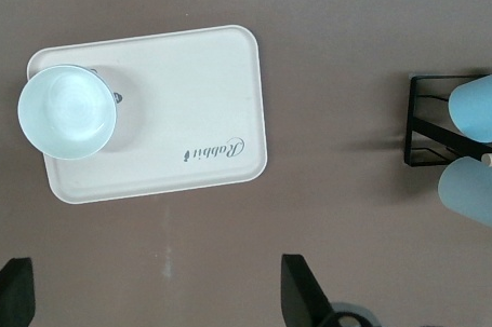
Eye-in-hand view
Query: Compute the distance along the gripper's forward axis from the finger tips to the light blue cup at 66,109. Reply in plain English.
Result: The light blue cup at 66,109 is 39.3 cm ahead.
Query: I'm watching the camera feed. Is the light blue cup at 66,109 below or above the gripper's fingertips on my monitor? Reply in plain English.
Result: The light blue cup at 66,109 appears above the gripper's fingertips in the image.
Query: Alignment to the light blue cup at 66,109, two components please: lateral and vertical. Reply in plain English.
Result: 14.8 cm to the left and 2.3 cm up.
